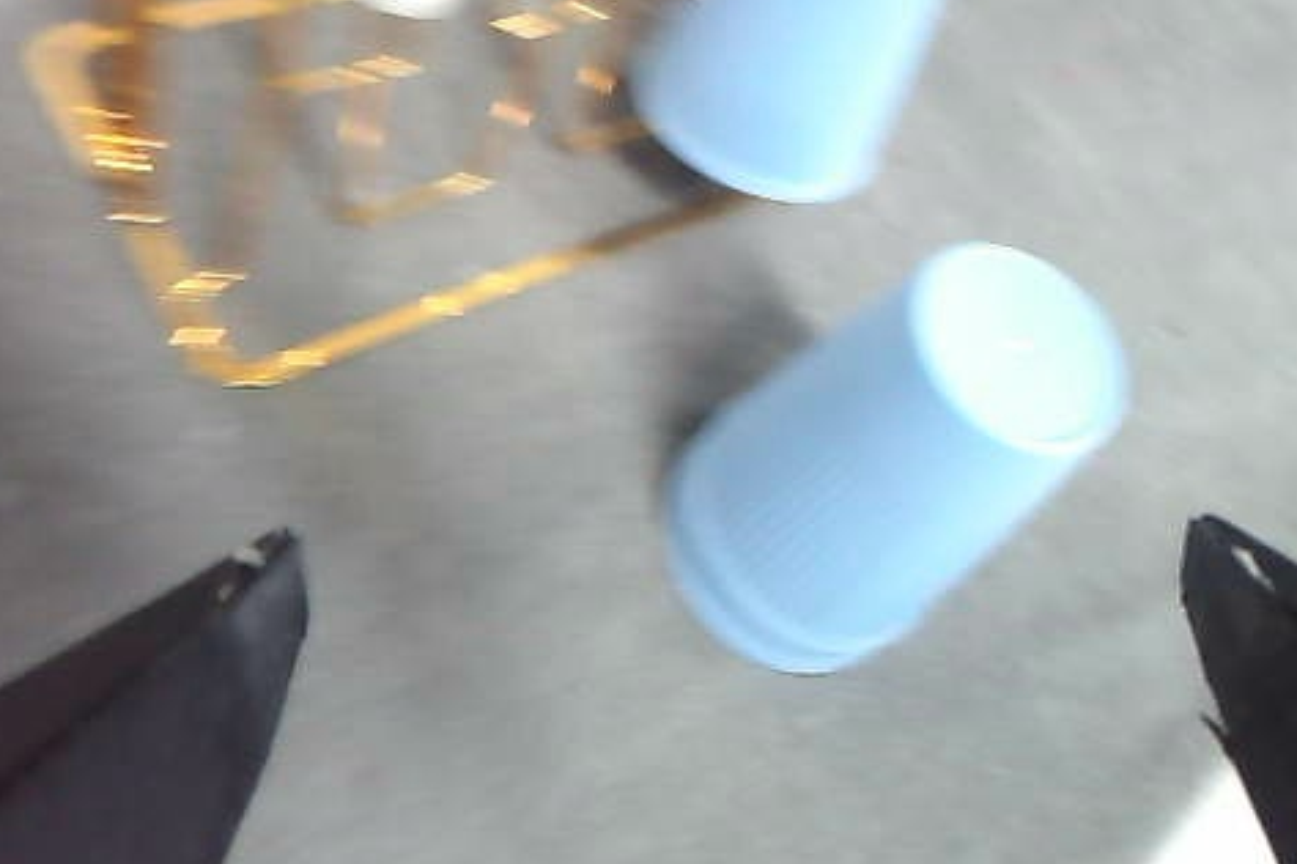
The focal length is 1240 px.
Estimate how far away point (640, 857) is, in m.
0.323
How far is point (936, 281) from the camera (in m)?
0.288
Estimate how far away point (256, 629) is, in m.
0.111
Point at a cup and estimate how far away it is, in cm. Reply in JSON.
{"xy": [840, 495], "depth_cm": 30.7}
